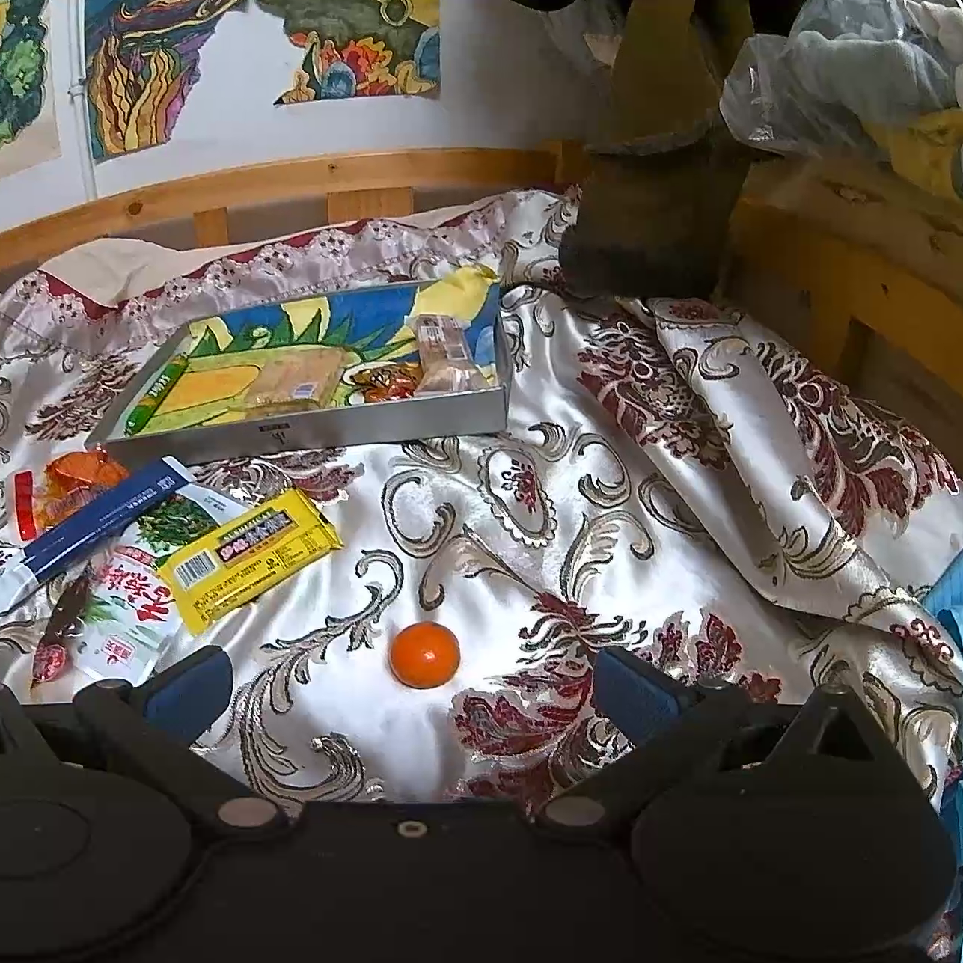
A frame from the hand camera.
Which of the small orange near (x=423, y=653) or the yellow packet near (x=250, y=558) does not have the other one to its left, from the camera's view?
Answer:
The yellow packet.
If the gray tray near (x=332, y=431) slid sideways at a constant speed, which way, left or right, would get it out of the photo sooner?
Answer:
Left.
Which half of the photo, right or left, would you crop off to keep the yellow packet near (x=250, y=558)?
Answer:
Right.
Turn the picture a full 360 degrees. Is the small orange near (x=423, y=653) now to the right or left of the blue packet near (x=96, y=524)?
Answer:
Right.
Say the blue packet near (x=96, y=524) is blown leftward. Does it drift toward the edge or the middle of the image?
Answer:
The edge.
